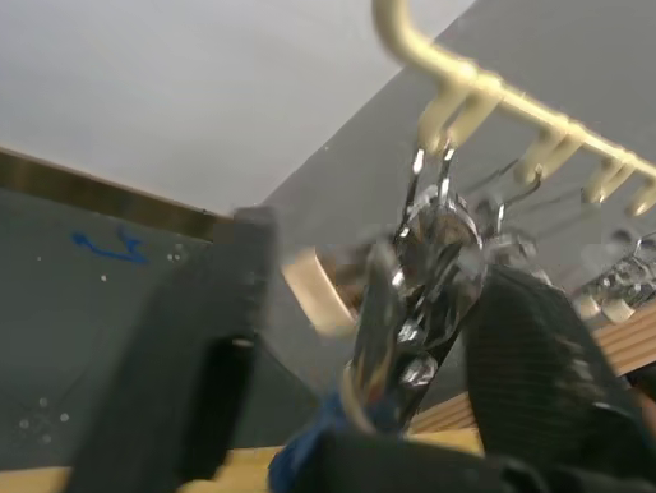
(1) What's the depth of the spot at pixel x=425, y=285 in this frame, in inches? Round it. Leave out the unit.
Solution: 4
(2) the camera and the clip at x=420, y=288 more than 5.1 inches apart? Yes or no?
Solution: No
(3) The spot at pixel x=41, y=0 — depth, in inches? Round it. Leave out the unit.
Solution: 27
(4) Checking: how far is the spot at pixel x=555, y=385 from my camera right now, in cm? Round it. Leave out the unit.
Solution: 7
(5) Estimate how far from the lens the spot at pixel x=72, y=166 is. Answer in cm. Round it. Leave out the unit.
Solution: 92
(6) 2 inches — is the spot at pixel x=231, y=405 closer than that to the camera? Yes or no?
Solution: No
